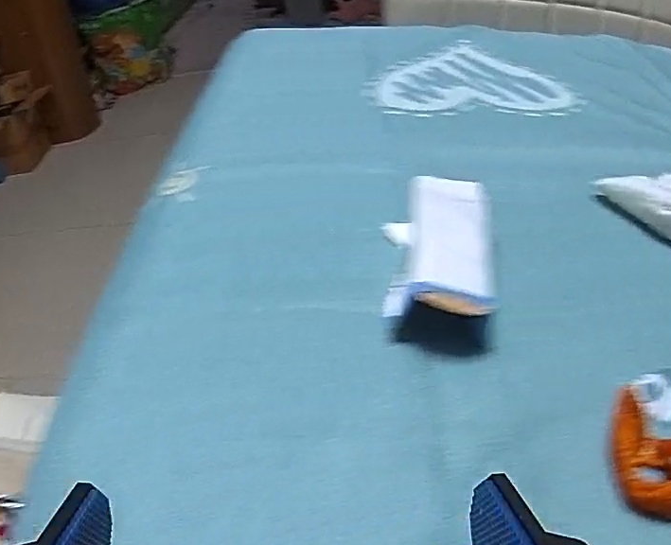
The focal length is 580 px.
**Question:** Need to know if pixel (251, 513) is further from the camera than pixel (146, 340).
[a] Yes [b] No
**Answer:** [b]

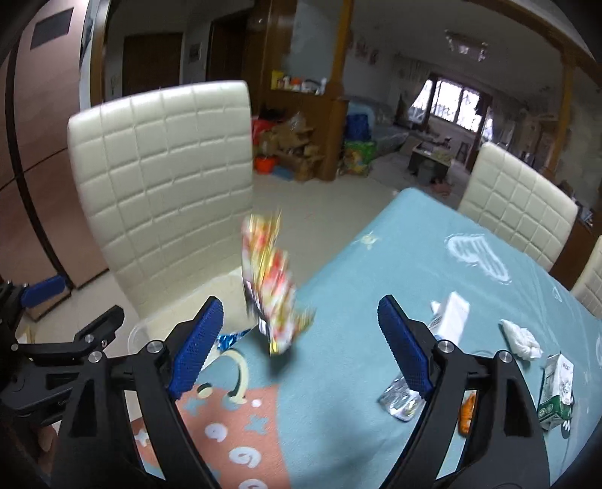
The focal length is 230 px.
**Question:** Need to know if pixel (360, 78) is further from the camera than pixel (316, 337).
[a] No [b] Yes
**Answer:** [b]

